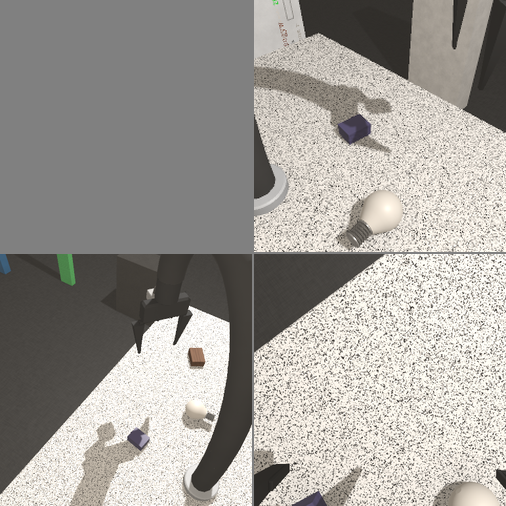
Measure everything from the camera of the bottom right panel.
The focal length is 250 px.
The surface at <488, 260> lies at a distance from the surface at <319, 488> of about 0.353 metres.
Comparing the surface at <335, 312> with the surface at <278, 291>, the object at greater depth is the surface at <278, 291>.
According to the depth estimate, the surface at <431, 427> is 0.314 metres from the camera.
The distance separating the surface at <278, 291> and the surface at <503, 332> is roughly 1.161 metres.
